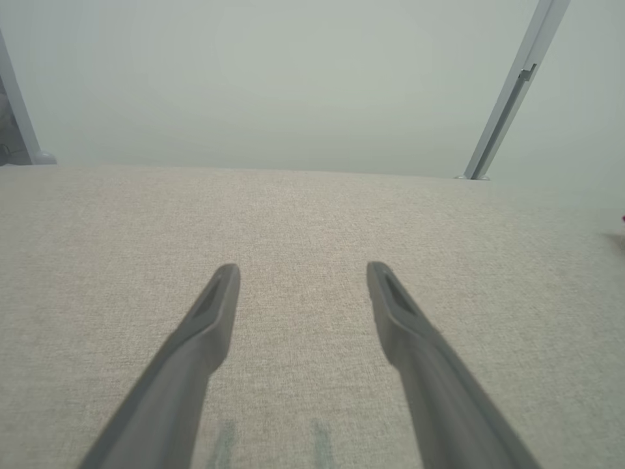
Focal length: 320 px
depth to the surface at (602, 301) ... 26.9 cm
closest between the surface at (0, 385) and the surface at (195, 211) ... the surface at (0, 385)
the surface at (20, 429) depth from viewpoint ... 14.1 cm
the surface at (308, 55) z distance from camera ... 61.0 cm
